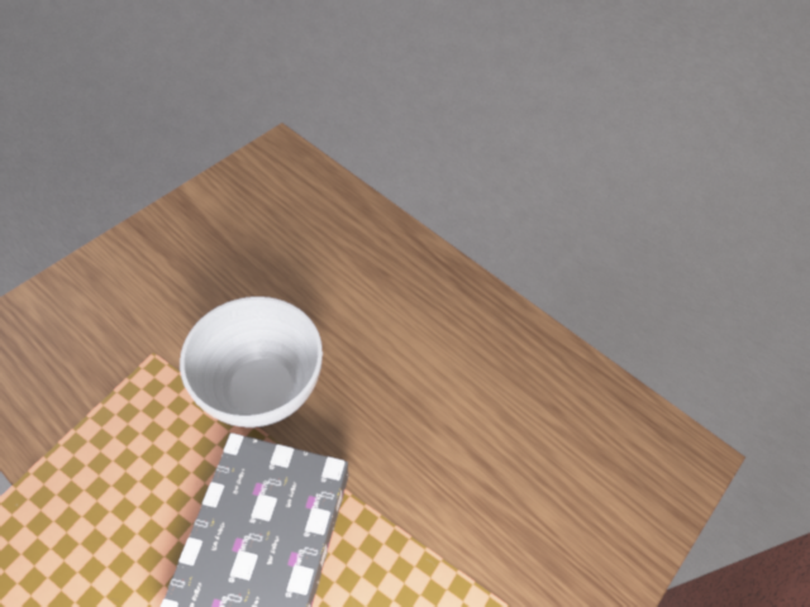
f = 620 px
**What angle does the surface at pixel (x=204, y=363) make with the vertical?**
About 25°

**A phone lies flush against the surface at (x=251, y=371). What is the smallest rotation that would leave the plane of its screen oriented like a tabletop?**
About 0°

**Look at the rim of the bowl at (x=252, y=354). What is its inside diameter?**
About 162 millimetres

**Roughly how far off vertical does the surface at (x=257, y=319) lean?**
About 20°

